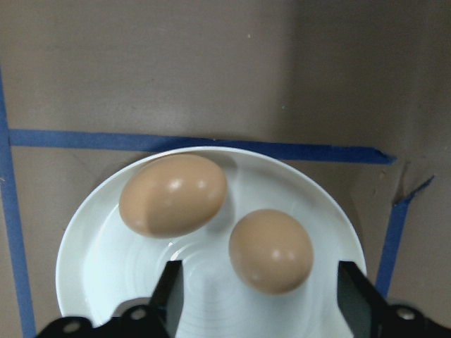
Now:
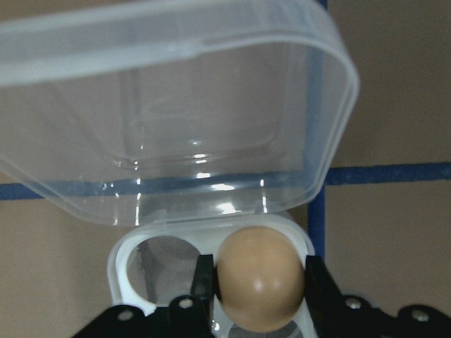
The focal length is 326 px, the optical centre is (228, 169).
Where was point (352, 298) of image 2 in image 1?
on the gripper
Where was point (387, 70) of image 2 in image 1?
out of view
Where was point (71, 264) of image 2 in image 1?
out of view
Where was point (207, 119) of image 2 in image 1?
out of view
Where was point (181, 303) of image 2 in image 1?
on the gripper
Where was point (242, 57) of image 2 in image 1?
out of view
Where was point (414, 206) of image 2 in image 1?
out of view
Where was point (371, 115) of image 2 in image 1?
out of view
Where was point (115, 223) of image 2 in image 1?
out of view
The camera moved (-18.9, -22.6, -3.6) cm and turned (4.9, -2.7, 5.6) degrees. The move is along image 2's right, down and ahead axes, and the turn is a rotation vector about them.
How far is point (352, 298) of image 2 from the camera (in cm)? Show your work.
Same point in image 1: it moves with the camera, so can't triangulate
Estimated depth ≈ 11.0 cm
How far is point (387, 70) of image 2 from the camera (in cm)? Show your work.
Same point in image 1: out of view, so can't triangulate
Estimated depth ≈ 17.1 cm
